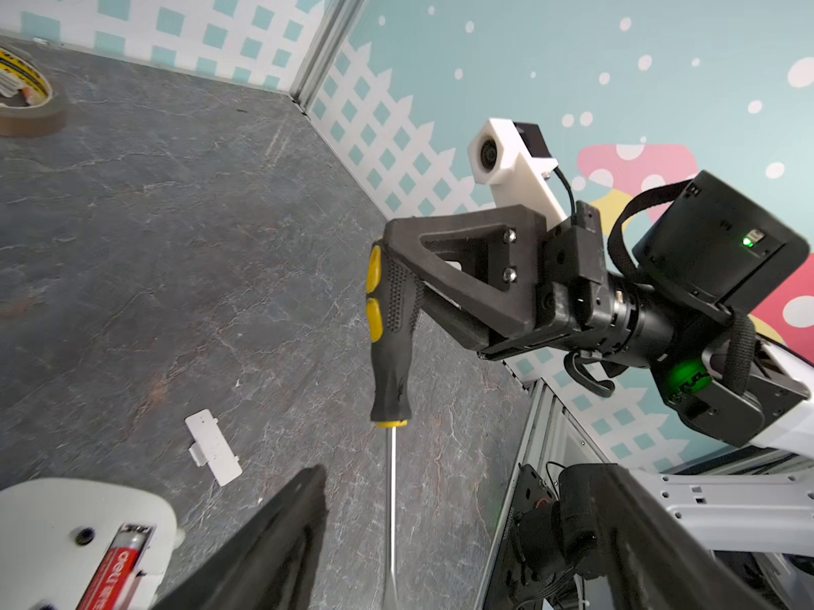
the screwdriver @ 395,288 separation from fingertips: 0.09 metres
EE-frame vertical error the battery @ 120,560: Down by 0.11 metres
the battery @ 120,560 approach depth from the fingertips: 0.04 metres
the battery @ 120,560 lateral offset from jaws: Left by 0.18 metres
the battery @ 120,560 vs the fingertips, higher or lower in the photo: Lower
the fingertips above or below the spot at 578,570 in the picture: Above
